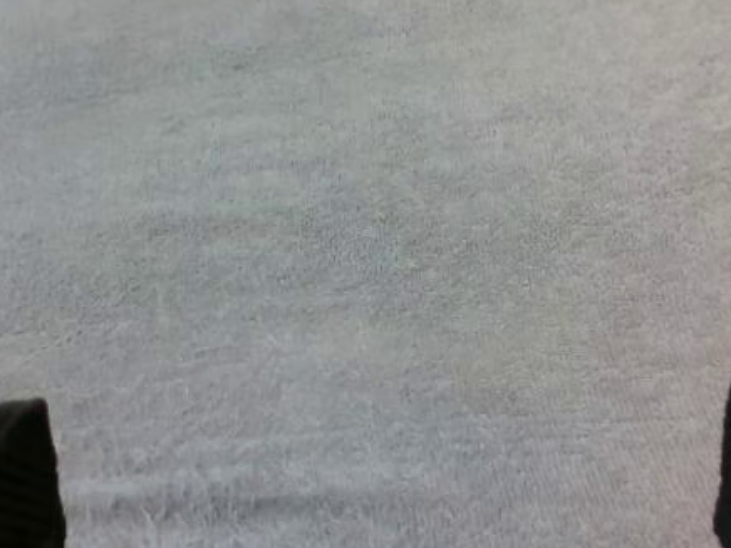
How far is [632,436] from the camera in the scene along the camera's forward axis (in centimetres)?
35.3

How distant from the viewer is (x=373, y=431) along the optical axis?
1.227 ft

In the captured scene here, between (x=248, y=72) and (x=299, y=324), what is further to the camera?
(x=248, y=72)

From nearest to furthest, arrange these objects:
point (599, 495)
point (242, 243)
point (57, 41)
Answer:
point (599, 495) → point (242, 243) → point (57, 41)

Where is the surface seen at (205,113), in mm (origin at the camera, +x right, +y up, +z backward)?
(-83, 83, -522)

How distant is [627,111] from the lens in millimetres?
459

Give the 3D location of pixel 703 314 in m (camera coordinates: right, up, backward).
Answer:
(0.123, -0.015, -0.379)

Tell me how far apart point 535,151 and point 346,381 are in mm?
141

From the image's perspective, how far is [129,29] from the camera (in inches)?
23.23

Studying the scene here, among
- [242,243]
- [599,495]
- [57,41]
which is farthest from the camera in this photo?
[57,41]

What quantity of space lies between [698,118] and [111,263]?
0.27 metres

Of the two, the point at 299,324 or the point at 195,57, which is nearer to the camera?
the point at 299,324

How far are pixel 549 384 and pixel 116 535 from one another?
0.16 metres

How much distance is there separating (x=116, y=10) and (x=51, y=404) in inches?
11.31

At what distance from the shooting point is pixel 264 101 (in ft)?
1.70

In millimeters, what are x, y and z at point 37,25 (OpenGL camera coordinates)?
(-199, 151, -614)

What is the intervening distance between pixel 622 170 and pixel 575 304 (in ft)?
0.25

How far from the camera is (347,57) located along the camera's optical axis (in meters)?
0.53

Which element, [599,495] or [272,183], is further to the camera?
[272,183]

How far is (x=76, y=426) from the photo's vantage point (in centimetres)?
40.3

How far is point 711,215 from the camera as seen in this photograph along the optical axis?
1.345ft

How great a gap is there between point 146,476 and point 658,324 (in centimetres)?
19.7

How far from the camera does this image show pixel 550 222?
0.42 meters
